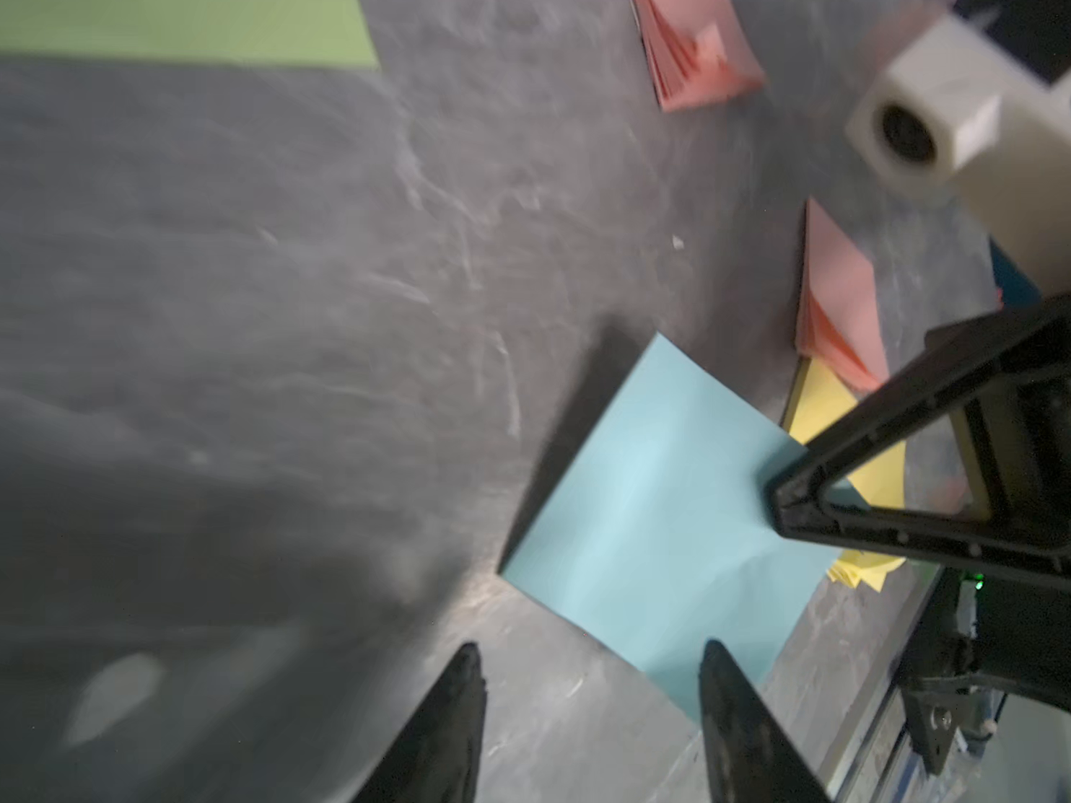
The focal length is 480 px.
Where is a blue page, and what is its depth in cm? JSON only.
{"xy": [654, 555], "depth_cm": 13.6}
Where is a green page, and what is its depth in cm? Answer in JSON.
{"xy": [158, 8], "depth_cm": 8.7}
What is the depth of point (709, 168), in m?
0.188
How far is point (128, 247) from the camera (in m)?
0.083
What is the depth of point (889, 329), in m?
0.292
